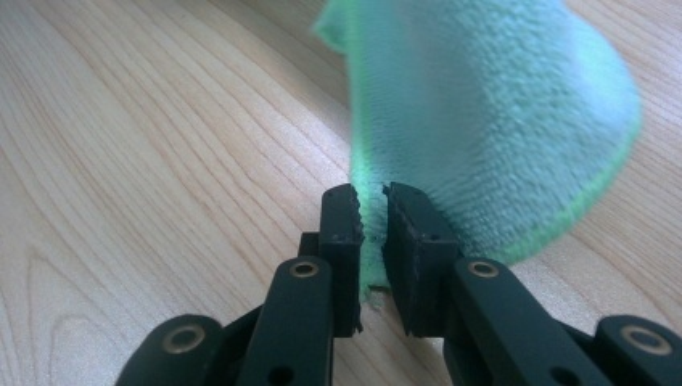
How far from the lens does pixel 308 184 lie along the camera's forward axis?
0.411 feet

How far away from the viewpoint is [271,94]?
0.474ft

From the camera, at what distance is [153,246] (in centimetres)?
12.2

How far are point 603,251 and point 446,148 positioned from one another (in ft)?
0.20

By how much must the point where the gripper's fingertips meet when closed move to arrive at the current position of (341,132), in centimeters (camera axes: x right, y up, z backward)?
(-0.8, 3.1, -2.0)

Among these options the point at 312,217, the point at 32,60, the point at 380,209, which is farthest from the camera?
the point at 32,60

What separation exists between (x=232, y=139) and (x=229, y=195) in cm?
2.4

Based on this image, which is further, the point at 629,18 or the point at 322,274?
the point at 629,18

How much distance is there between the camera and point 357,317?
8.0 centimetres

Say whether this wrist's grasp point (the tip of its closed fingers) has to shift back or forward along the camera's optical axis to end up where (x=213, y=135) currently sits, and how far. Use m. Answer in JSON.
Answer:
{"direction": "forward", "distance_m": 0.026}

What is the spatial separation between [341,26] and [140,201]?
0.10 m

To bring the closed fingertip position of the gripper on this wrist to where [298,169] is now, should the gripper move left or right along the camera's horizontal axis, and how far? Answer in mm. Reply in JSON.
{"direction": "left", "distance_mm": 24}

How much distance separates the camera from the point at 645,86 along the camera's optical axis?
0.13m

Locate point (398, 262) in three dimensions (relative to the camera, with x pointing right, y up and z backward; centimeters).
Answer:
(1.4, -1.6, -8.3)

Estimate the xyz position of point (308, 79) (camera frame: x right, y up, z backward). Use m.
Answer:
(-0.013, 0.048, -0.145)

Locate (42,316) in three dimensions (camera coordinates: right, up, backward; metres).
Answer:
(-0.099, -0.041, -0.116)

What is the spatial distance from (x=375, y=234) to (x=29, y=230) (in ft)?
0.43

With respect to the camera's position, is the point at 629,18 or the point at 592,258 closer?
the point at 592,258

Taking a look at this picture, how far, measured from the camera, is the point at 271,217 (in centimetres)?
12.2

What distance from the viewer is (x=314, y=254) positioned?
7.9 cm

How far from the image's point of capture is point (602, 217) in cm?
10.9

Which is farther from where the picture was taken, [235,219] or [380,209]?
[235,219]

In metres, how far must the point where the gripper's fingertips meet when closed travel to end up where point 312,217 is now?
0.02

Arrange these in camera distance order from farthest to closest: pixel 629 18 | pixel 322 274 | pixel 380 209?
pixel 629 18
pixel 380 209
pixel 322 274

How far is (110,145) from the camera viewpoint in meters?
0.14

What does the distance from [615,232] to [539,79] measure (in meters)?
0.06

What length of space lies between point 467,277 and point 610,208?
3.07 inches
